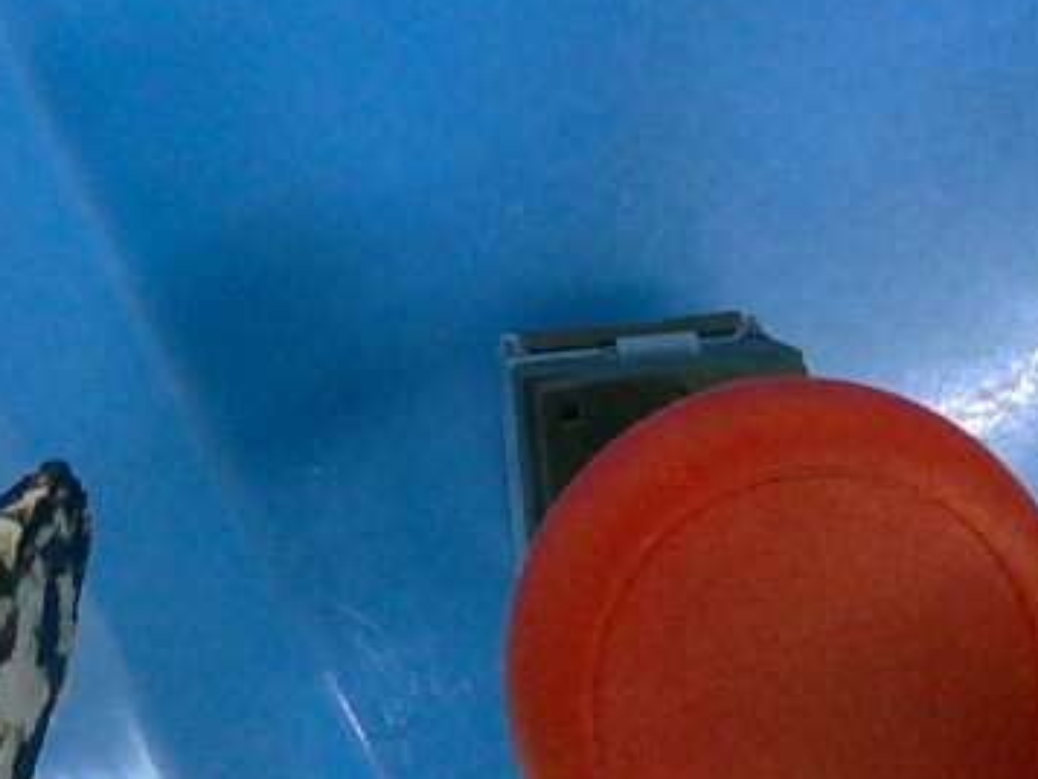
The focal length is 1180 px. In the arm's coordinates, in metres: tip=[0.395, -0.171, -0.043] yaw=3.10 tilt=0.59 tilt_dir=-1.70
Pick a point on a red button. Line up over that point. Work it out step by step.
Red button: at (798, 635)
Going straight down, the gripper lands at: (581, 503)
Gap right in the image: about 0.010 m
Gap up in the image: about -0.004 m
Image right, in the arm's axes = (cos(yaw), sin(yaw)) = (cos(3.10), sin(3.10)) = (-0.999, 0.042)
Image up, in the arm's axes = (-sin(yaw), cos(yaw)) = (-0.042, -0.999)
Move = gap right * image right + gap up * image up = 0.010 * (-0.999, 0.042) + (-0.004) * (-0.042, -0.999) = (-0.010, 0.004) m
Target = tip + move = (0.395, -0.171) + (-0.010, 0.004) = (0.385, -0.167) m
Length of the move = sqrt((-0.010)^2 + 0.004^2) = 0.011 m
Lined up to begin with (within 0.02 m)? 0.011 < 0.02, so yes
